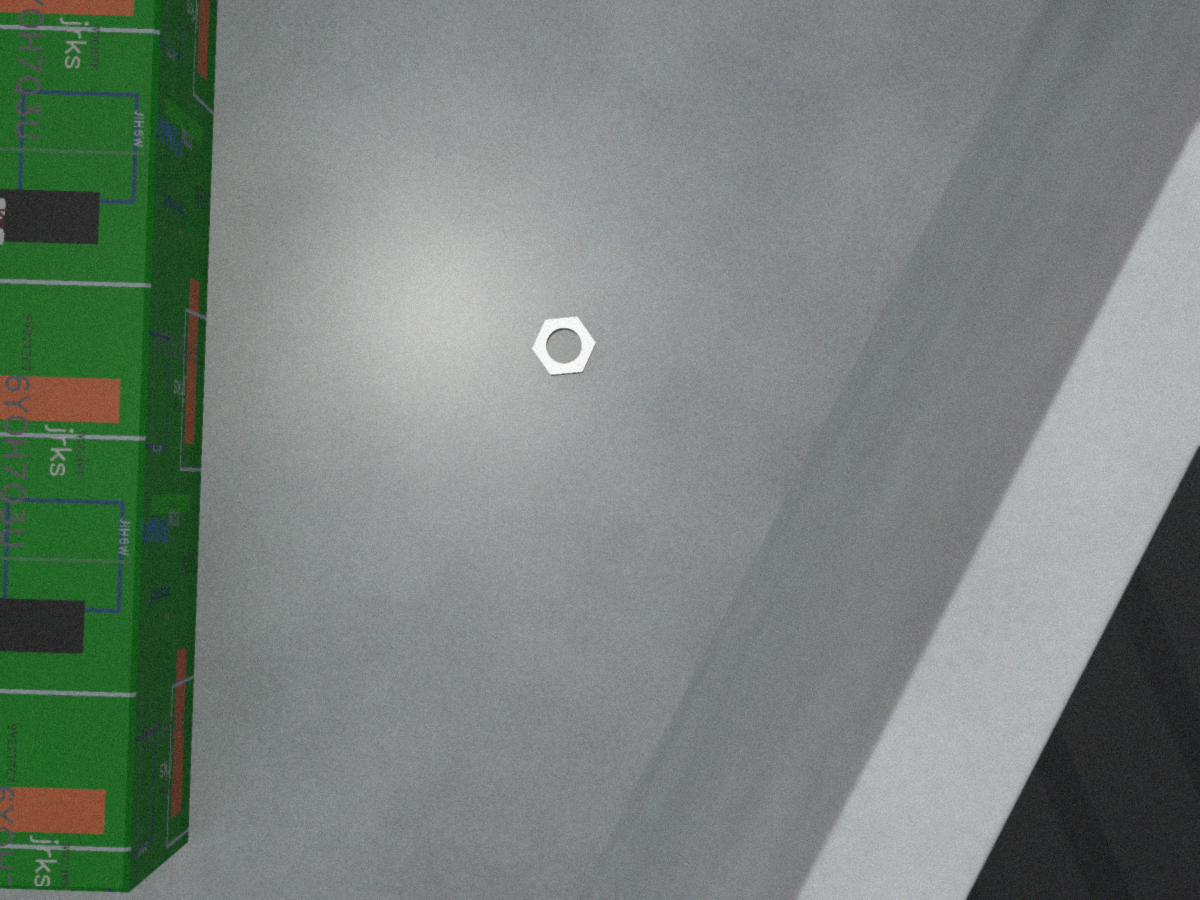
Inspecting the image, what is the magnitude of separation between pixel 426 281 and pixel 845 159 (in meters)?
0.078

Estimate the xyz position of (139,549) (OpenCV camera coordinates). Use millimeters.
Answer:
(-72, 16, 271)

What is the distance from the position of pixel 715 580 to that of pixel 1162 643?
0.082 metres

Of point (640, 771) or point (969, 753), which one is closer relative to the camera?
point (969, 753)

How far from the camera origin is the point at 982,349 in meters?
0.189

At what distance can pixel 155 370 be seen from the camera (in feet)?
0.906

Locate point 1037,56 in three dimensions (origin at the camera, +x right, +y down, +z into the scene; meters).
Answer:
(0.070, -0.063, 0.277)

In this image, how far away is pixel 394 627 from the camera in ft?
1.016

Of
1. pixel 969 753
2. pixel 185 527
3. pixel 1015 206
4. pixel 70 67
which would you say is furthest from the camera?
pixel 185 527

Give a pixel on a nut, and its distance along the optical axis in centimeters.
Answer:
(552, 329), 30.6 centimeters

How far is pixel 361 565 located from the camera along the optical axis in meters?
0.310

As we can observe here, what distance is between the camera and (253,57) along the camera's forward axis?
31.2cm

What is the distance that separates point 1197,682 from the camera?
313mm

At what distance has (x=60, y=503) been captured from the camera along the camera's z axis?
0.887 feet

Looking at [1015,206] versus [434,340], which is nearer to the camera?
[1015,206]

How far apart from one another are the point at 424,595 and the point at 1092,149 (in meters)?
0.161

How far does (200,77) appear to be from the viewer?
30.0 centimetres

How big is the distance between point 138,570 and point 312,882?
73mm
